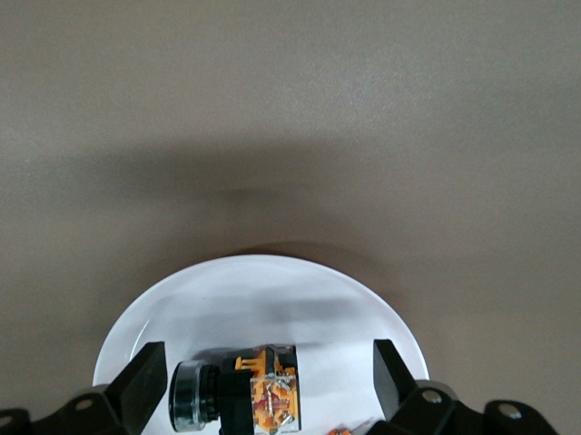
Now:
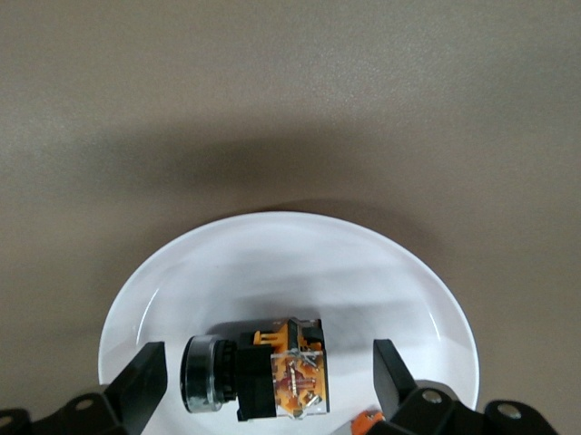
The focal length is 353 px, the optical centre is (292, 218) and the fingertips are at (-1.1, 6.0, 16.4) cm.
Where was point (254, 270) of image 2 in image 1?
[237, 303]
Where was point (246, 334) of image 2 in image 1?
[228, 360]
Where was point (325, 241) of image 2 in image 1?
[300, 278]
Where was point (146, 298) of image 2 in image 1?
[139, 327]
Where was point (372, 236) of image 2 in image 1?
[340, 276]
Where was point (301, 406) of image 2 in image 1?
[276, 425]
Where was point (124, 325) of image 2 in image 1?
[118, 352]
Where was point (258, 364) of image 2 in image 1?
[239, 387]
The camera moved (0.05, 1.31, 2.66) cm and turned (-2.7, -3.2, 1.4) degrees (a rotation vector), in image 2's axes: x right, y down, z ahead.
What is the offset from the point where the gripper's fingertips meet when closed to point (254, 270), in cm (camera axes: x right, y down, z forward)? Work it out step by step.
In image 1: (237, 303)
Lens distortion: small
Corrected for the turn = (237, 303) rotated by (2.7, 3.2, -1.4) degrees = (259, 286)
Disparity in y = 286 - 270 = 16 px
Pixels from centre = 286 - 218 = 68 px
Depth = (focal length * move down - pixels from centre * move ahead) / disparity = (353 * 1.31 - 68 * 2.66) / 16 = (462.43 - 180.88) / 16 = 281.55 / 16 = 17.6 cm
Right of the camera = (x - centre x) * depth / focal length = (254 - 292) * 17.6 / 353 = -1.9 cm
Down from the camera = (y - centre y) * depth / focal length = (270 - 218) * 17.6 / 353 = 2.6 cm
Offset = (right, down, depth) - fingertips = (-1.9, 2.6, 17.6) - (-1.1, 6.0, 16.4) = (-0.8, -3.4, 1.2) cm
Is that point where the fingertips would close? no
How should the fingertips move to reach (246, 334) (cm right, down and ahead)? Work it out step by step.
In image 1: (228, 360)
Lens distortion: small
Corrected for the turn = (228, 360) rotated by (2.7, 3.2, -1.4) degrees = (252, 341)
Disparity in y = 341 - 334 = 7 px, too small to triangulate
Depth by eye: about 17.7 cm
Right of the camera = (x - centre x) * depth / focal length = (246 - 292) * 17.7 / 353 = -2.3 cm
Down from the camera = (y - centre y) * depth / focal length = (334 - 218) * 17.7 / 353 = 5.8 cm
Offset = (right, down, depth) - fingertips = (-2.3, 5.8, 17.7) - (-1.1, 6.0, 16.4) = (-1.2, -0.2, 1.3) cm
Is that point where the fingertips would close? maybe
